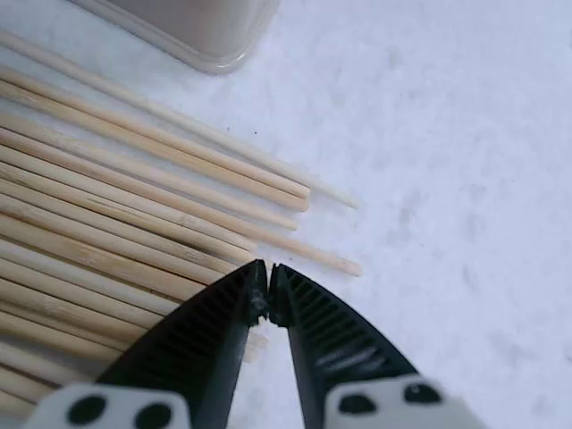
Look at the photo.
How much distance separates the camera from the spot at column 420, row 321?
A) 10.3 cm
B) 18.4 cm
B)
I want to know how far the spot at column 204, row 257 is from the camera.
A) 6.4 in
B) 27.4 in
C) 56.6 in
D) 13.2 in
A)
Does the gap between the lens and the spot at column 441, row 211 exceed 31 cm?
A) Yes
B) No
B)
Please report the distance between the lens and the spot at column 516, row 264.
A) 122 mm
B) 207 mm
B)
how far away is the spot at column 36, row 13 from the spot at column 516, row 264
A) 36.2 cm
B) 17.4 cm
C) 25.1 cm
C)
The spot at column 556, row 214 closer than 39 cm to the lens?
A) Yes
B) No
A)
